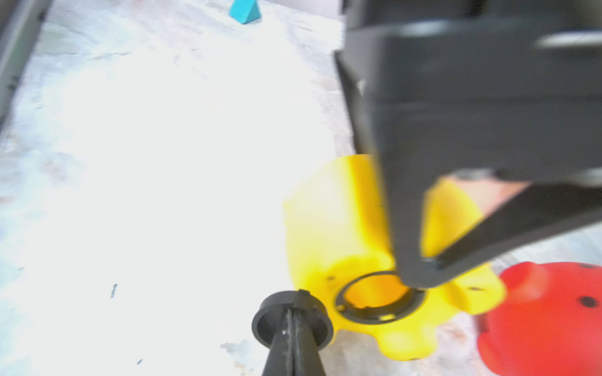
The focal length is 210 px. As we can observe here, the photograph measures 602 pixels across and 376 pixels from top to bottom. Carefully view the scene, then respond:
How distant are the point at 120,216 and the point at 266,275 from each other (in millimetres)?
113

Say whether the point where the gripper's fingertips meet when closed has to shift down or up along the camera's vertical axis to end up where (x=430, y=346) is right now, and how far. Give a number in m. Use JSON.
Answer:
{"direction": "down", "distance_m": 0.023}

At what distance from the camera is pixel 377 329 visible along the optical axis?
0.115 metres

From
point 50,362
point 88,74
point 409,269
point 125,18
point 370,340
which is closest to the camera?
point 409,269

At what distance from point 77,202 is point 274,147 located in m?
0.167

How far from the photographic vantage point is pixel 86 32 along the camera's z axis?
0.235m

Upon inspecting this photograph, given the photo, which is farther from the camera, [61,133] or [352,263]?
[61,133]

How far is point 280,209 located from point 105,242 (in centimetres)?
12.9

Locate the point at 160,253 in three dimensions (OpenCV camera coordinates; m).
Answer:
(-0.092, 0.035, 0.148)

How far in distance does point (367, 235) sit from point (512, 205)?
0.046m

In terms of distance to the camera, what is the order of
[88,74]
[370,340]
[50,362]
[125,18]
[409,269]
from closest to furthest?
[409,269] → [50,362] → [370,340] → [88,74] → [125,18]

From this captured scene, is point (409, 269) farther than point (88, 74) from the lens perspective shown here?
No

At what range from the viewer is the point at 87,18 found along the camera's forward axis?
0.247m

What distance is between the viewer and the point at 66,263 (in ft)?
0.427

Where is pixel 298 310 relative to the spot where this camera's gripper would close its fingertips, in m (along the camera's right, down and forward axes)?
(0.002, -0.007, -0.006)

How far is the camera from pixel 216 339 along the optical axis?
134mm

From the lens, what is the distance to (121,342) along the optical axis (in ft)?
0.394

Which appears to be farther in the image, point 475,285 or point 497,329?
point 497,329

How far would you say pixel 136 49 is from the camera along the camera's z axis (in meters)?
0.246

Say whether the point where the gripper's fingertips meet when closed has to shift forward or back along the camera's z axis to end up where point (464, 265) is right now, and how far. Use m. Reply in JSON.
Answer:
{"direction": "back", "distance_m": 0.022}

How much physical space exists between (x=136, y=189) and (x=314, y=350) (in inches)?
6.69

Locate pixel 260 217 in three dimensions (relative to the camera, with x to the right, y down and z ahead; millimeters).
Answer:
(-28, 15, 187)

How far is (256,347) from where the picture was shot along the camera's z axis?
138 mm

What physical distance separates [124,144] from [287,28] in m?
0.372

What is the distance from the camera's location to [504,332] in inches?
6.36

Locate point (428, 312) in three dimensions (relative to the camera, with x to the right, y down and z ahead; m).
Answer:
(0.071, 0.055, 0.109)

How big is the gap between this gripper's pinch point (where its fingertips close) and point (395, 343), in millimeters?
64
